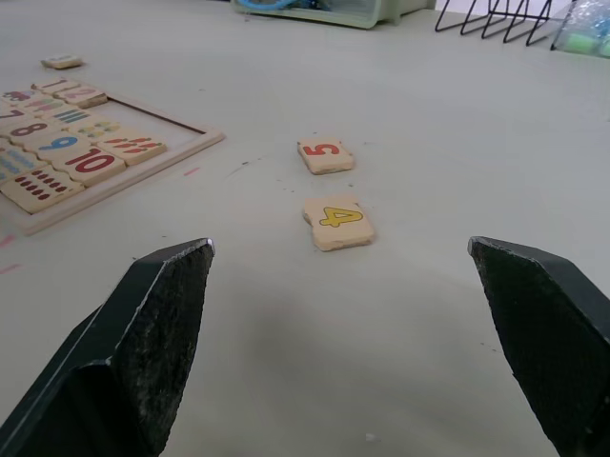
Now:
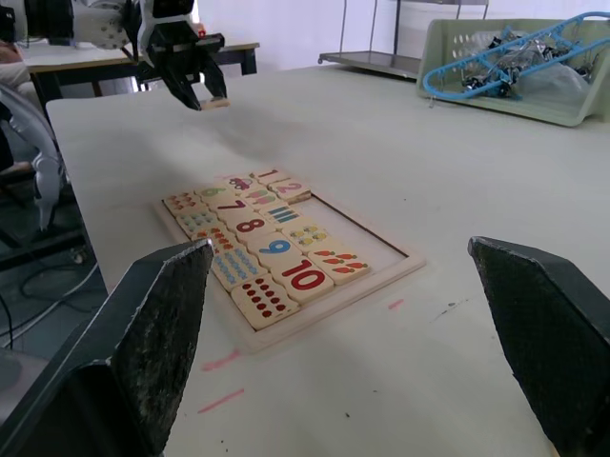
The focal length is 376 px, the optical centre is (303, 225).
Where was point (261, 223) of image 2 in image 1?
[43, 126]
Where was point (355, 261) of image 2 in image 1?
[149, 142]
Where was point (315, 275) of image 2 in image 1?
[103, 159]
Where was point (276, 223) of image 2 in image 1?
[62, 124]
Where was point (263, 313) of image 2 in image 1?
[39, 197]
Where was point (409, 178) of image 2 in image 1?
[216, 76]
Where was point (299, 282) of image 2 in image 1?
[85, 166]
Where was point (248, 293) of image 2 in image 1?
[21, 184]
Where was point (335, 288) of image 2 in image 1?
[126, 167]
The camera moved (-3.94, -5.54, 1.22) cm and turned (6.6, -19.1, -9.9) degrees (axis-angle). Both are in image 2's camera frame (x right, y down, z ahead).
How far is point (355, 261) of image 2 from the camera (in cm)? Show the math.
Match in image 1: (149, 142)
Lens distortion: small
With the camera's turn undone = (149, 142) rotated by (-6.6, 19.1, 9.9) degrees = (295, 178)
Disparity in y = 178 − 261 = -83 px
Pixels from centre = 178 − 225 = -47 px
Depth = (focal length × move down − pixels from centre × move ahead) ÷ disparity = (376 × (-5.54) − (-47) × 1.22) ÷ (-83) = (-2083.04 − (-57.34)) ÷ (-83) = -2025.7 ÷ (-83) = 24.4 cm
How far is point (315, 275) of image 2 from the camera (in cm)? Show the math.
Match in image 1: (103, 159)
Lens distortion: small
With the camera's turn undone = (103, 159) rotated by (-6.6, 19.1, 9.9) degrees = (254, 188)
Disparity in y = 188 − 275 = -87 px
Pixels from centre = 188 − 225 = -37 px
Depth = (focal length × move down − pixels from centre × move ahead) ÷ disparity = (376 × (-5.54) − (-37) × 1.22) ÷ (-87) = (-2083.04 − (-45.14)) ÷ (-87) = -2037.9 ÷ (-87) = 23.4 cm
